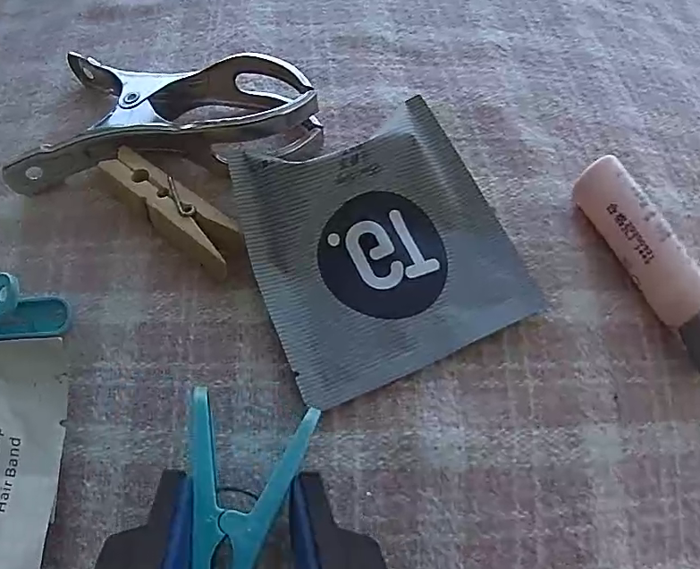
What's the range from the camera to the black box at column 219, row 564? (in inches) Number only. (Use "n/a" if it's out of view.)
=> n/a
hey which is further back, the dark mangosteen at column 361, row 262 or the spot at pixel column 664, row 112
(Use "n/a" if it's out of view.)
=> n/a
Estimate how far the spot at pixel column 657, row 21 lies from the spot at pixel column 484, row 53 in the physical scene. (in inches) Number only.
=> 4.6
Tell me: the light-blue clothespin at column 231, row 527 or the spot at pixel column 379, row 319, which is nearer the camera? (Use "n/a" if it's out of view.)
=> light-blue clothespin at column 231, row 527
